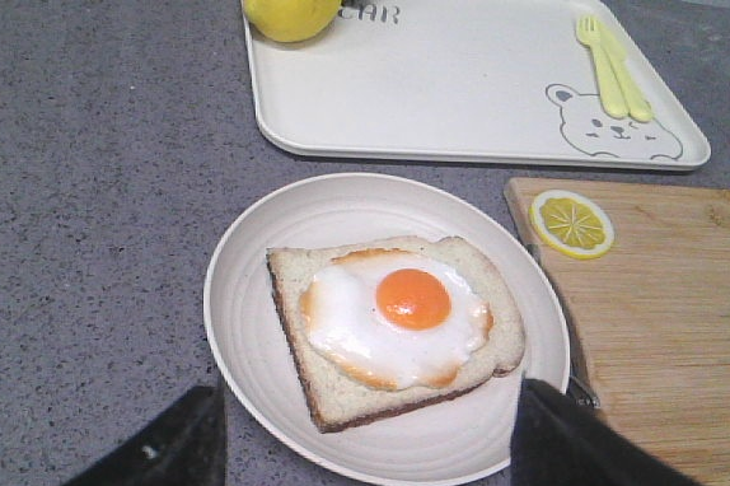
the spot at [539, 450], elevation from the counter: 20.0 centimetres.
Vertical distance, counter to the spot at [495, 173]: 0.0 centimetres.
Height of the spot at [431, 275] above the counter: 3.0 centimetres.
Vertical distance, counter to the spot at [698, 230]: 1.5 centimetres.
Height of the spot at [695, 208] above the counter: 1.5 centimetres.
